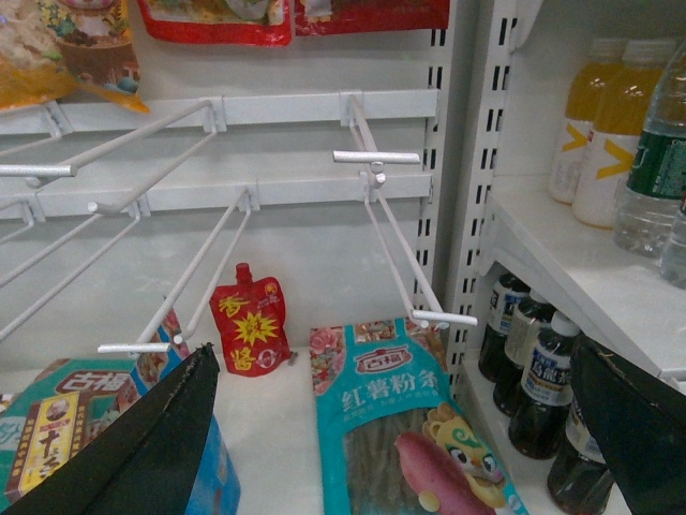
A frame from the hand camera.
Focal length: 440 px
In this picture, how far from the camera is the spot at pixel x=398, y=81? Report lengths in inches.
19.7in, roughly.
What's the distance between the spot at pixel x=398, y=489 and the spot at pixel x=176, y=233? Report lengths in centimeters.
About 40.4cm apart.
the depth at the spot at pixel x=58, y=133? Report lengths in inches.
18.1in or so.
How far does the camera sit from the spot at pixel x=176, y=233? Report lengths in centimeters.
56.0cm or so.
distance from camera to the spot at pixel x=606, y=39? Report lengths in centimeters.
44.7cm from the camera.
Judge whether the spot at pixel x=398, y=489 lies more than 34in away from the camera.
No
